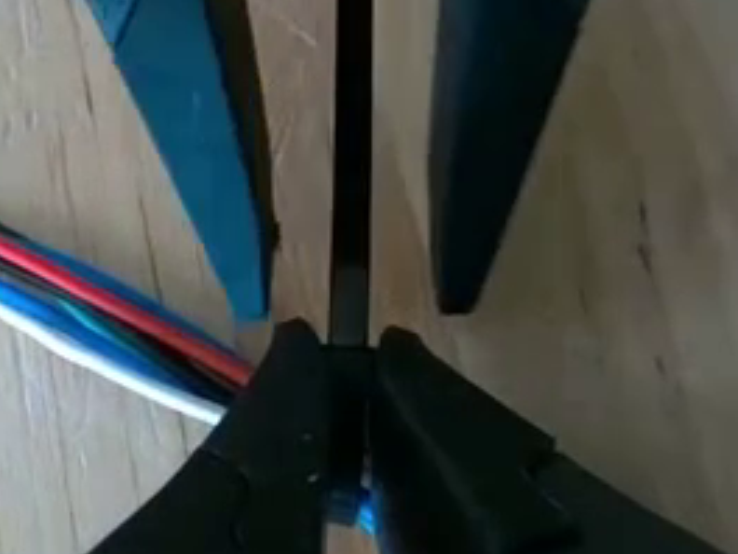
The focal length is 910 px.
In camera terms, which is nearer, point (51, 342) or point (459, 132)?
point (459, 132)

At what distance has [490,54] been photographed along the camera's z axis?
0.09 m

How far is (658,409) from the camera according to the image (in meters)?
0.11

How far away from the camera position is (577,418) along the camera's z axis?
0.12 meters

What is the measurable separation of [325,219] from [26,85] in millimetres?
59

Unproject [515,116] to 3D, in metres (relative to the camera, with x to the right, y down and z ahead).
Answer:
(0.015, -0.016, 0.093)

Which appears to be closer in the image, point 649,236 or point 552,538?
point 552,538

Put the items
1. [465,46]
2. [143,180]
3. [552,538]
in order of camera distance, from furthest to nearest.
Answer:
[143,180] > [465,46] > [552,538]

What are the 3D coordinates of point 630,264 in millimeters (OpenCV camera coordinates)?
(32, -2, 118)

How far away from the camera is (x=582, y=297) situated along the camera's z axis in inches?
4.66

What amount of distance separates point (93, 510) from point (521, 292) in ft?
0.21

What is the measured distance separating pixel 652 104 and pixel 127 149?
0.08m

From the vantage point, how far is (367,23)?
0.13m

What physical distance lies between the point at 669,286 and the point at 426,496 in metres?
0.05

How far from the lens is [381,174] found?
0.421ft

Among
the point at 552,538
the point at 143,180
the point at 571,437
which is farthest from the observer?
the point at 143,180

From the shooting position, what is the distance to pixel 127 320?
0.409 ft

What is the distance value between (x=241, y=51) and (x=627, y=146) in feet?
0.18

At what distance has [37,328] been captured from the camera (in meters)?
0.13

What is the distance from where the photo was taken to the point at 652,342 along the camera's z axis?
115 mm

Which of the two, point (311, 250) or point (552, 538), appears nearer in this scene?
point (552, 538)

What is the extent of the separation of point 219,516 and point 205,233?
4.3cm

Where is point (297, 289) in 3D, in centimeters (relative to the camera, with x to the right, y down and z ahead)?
(-1.0, 0.2, 12.6)
